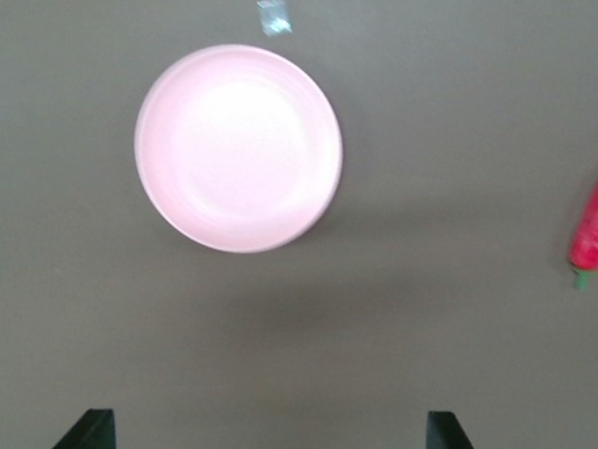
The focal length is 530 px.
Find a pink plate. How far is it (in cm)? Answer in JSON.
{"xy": [237, 129], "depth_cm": 52.4}
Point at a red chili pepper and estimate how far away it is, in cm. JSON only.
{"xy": [590, 251], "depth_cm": 52.5}
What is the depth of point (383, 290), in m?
0.559
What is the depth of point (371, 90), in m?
0.516
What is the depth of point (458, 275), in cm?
55.3
